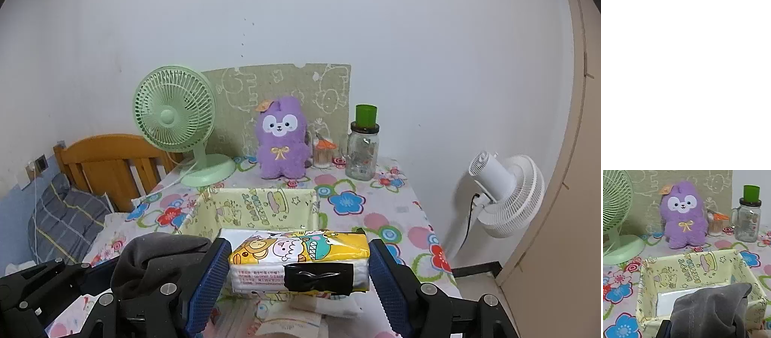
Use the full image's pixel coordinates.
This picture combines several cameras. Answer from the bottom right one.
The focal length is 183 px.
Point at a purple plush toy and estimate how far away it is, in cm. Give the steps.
Location: (684, 216)
Endpoints: (662, 218), (704, 211)
Apparent size = √((704 - 662)² + (218 - 211)²) = 43 px
Actual size ≈ 13.7 cm
Depth = focal length · actual size / apparent size = 183 · 13.7 / 43 = 58.3 cm
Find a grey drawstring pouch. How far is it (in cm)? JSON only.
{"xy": [708, 329], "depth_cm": 8.5}
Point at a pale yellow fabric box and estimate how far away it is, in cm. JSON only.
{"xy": [696, 268], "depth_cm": 37.8}
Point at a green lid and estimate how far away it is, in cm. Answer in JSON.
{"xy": [751, 193], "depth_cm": 50.2}
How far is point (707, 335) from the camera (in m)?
0.084
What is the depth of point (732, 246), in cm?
57.5
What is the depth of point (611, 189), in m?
0.359
